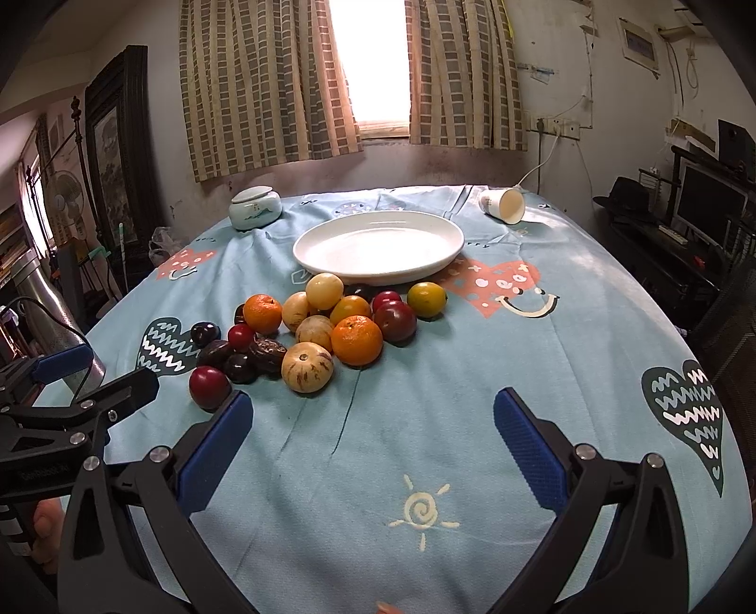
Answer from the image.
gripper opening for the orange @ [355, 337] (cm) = 4.5
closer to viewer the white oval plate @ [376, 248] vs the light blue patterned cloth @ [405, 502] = light blue patterned cloth
